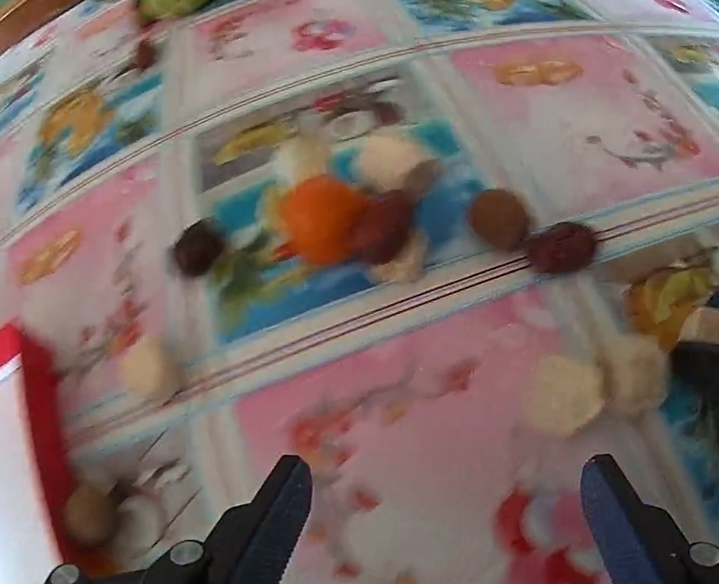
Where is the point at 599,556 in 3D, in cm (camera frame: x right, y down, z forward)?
(7.7, 8.7, 11.6)

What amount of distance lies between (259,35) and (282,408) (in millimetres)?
250

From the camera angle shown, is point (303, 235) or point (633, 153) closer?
point (303, 235)

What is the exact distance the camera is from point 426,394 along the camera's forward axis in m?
0.15

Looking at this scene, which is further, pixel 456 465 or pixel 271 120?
pixel 271 120

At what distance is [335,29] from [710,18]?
316mm

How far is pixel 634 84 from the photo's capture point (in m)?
0.21

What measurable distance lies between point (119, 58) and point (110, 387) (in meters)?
0.29

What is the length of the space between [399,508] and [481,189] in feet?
0.43

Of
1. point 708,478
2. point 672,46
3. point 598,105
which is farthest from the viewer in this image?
point 672,46

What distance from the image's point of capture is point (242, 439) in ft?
0.51

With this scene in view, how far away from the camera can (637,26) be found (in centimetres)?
24.3

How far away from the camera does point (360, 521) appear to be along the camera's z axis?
137mm

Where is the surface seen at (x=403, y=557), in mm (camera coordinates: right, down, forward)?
(11, 85, 129)

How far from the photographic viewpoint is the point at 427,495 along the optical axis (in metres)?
0.14

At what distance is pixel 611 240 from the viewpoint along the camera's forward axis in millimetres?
169

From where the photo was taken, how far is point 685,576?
0.05 m

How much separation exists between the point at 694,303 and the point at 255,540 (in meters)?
0.18

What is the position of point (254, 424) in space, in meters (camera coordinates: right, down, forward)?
(-0.039, 0.046, 0.157)

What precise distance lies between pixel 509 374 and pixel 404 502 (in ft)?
0.19

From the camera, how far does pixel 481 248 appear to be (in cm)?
17.5

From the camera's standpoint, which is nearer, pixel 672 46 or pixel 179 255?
pixel 179 255

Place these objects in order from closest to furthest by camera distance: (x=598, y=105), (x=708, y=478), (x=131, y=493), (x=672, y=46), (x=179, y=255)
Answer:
1. (x=708, y=478)
2. (x=131, y=493)
3. (x=179, y=255)
4. (x=598, y=105)
5. (x=672, y=46)
